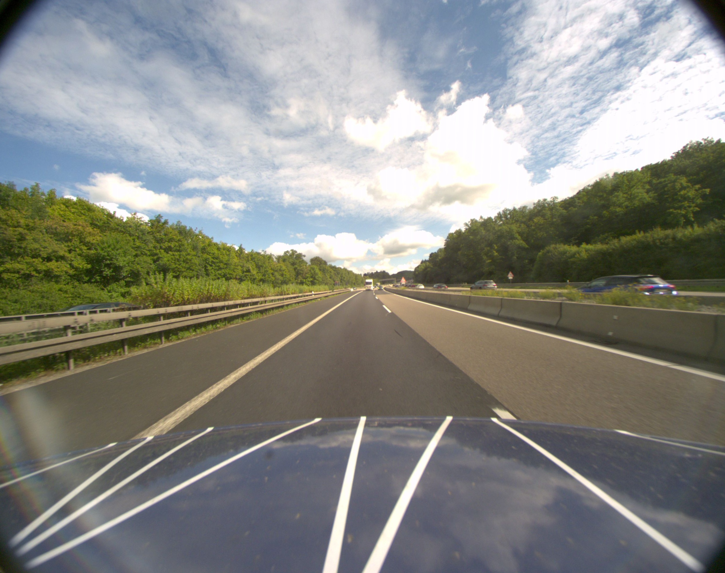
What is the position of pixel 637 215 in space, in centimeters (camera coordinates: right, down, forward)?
(7443, -1991, 6920)

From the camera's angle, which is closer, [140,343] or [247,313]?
[140,343]

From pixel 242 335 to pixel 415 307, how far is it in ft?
42.6

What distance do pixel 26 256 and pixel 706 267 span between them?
63257 mm

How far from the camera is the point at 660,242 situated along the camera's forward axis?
32.0 meters

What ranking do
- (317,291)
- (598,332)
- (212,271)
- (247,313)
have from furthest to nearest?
(212,271) > (317,291) > (247,313) > (598,332)

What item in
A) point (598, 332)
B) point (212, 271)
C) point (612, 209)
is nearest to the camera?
point (598, 332)

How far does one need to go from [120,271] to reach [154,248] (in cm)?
738

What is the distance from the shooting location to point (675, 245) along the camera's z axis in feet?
101

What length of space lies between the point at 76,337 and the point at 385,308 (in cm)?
1542

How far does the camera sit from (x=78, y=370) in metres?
6.16

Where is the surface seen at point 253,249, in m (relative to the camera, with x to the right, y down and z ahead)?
(-28.01, -9.97, 64.41)

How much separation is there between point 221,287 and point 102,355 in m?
5.57

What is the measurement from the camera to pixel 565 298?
11.1 meters

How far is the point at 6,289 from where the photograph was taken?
19.4m

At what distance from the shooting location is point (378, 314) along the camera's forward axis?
15.4m

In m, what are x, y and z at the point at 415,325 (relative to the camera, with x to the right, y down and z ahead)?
(2.12, 1.51, 10.56)

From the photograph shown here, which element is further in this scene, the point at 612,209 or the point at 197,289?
the point at 612,209

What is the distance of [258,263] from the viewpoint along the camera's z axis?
62.2 metres

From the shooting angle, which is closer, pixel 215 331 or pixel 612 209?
pixel 215 331

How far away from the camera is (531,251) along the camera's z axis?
7800 centimetres

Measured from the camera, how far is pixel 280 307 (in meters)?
20.6

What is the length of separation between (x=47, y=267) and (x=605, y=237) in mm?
101262
